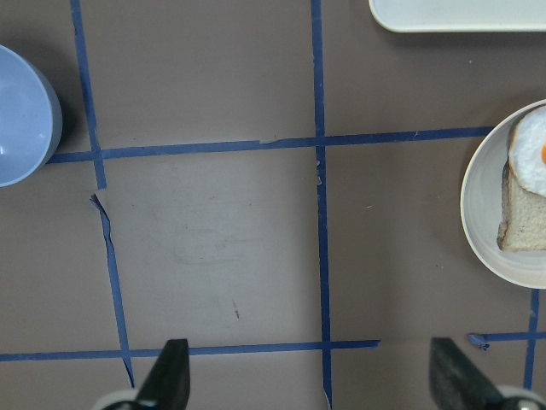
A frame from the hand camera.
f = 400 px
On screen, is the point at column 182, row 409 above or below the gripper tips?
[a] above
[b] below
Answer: b
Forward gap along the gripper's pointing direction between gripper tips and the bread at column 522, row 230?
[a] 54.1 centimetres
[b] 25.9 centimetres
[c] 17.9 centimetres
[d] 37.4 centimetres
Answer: b
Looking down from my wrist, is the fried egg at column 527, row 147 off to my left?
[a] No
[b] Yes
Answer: a
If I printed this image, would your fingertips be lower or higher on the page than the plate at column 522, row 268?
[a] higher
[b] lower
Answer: b
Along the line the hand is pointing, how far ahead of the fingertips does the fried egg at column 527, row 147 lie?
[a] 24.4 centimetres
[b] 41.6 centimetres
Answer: a
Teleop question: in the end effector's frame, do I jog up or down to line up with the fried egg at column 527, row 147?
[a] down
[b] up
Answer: b
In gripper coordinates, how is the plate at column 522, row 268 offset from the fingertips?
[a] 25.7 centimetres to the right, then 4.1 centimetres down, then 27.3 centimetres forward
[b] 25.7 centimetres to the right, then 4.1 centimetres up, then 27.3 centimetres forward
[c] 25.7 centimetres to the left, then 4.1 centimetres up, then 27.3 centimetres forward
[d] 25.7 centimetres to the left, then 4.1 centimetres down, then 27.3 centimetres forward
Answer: a
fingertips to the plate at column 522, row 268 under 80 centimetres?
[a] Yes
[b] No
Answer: a
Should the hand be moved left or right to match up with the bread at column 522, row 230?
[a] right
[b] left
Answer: a
